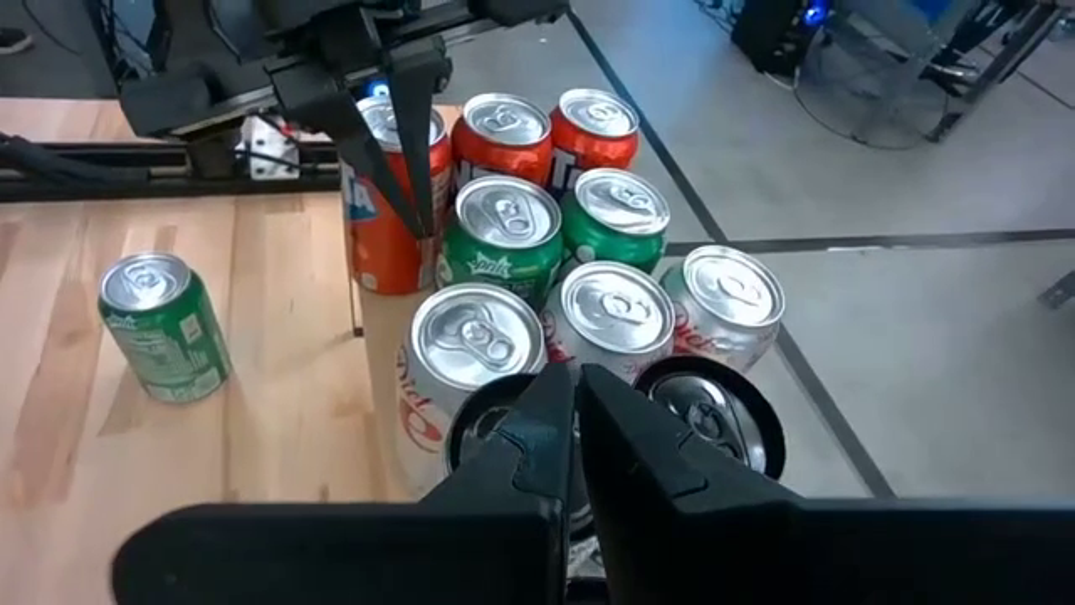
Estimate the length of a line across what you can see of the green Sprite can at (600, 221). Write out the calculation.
Real size ≈ 5.6 cm
Edges: (564, 221), (667, 223)
Apparent size = √((667 - 564)² + (223 - 221)²) = 103 px
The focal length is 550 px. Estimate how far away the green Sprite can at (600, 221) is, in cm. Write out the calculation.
Distance from the camera = focal length · real size / apparent size = 550 · 5.6 / 103 = 29.9 cm
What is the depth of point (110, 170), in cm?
56.7
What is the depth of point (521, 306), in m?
0.24
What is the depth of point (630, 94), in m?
2.67
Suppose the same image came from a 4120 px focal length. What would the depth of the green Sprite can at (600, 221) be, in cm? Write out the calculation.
Distance from the camera = focal length · real size / apparent size = 4120 · 5.6 / 103 = 224.0 cm
